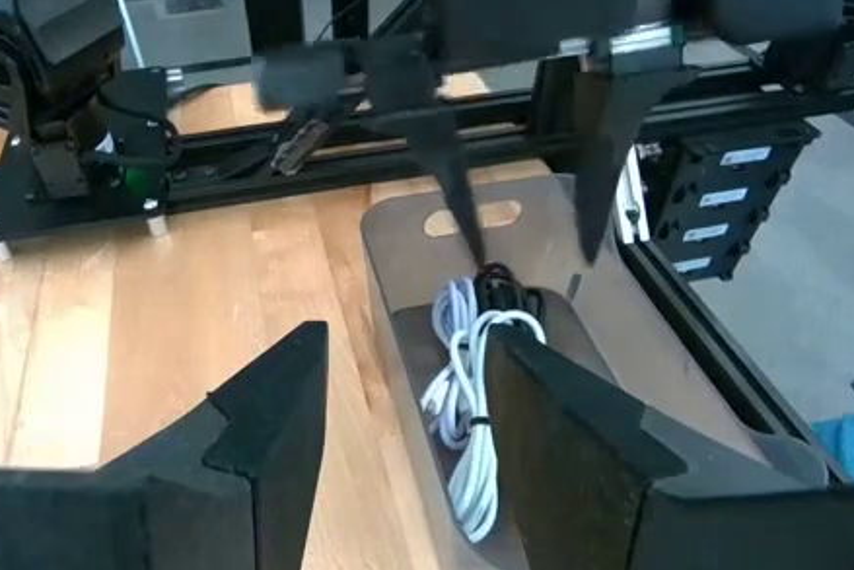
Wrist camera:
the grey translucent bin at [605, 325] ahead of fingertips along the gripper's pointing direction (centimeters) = 23.6
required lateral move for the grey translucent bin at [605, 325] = right
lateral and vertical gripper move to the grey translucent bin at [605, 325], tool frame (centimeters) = right: 14.0, down: 11.8
